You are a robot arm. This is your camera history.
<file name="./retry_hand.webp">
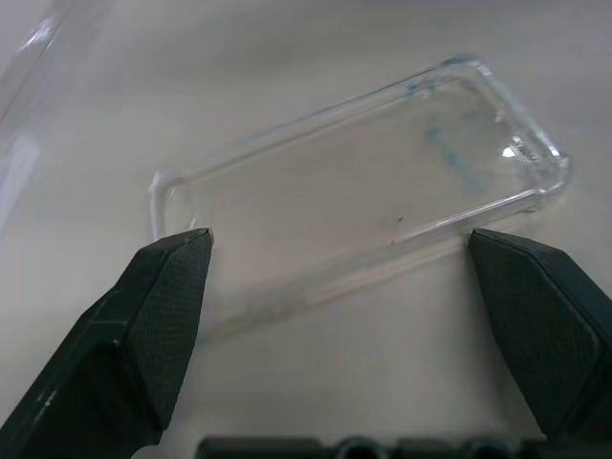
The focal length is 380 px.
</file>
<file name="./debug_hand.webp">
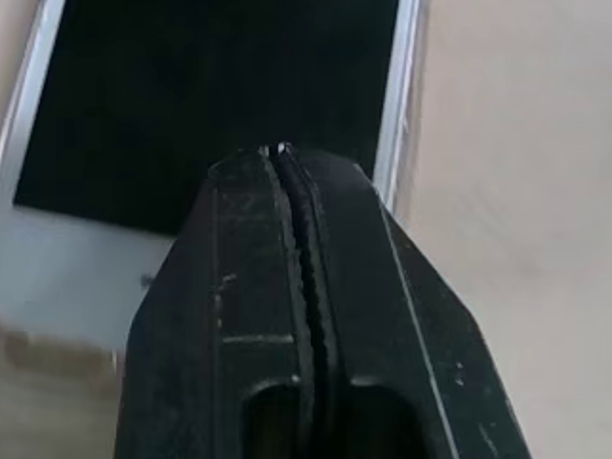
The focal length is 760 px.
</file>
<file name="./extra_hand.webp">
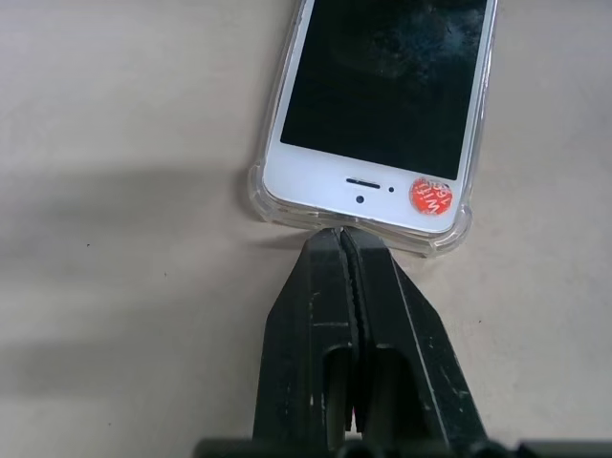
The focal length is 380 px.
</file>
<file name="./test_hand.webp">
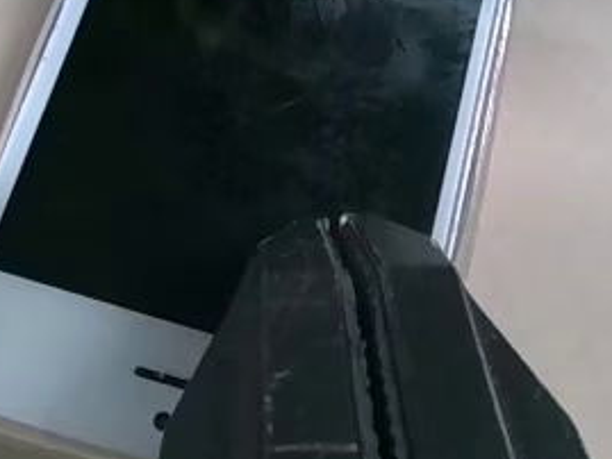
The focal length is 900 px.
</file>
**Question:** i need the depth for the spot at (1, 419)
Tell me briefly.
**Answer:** Looks like 0.093 m.

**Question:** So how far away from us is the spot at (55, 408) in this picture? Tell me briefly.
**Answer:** Around 0.094 m.

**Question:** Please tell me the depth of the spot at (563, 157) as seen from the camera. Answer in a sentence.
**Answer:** Its depth is about 0.118 m.

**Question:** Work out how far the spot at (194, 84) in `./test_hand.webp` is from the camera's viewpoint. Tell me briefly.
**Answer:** Close to 0.111 m.

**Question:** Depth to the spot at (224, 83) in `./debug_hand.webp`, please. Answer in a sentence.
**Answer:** That's 0.107 m.

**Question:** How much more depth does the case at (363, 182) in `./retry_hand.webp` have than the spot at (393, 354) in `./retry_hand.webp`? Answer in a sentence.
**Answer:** It's 0.021 m farther away.

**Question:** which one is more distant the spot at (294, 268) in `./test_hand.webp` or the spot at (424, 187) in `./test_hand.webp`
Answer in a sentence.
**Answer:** I'd go with the spot at (424, 187) in `./test_hand.webp`.

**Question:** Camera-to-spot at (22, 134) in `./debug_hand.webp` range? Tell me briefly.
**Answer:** Approximately 0.103 m.

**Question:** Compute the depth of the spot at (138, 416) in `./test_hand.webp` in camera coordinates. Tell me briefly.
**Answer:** Maybe 0.095 m.

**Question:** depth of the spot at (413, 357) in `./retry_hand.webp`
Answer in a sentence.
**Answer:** The depth is 0.089 m.

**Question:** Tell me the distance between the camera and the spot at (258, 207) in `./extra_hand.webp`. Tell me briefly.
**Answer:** Roughly 0.104 m.

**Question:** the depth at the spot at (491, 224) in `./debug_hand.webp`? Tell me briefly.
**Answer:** About 0.110 m from the camera.

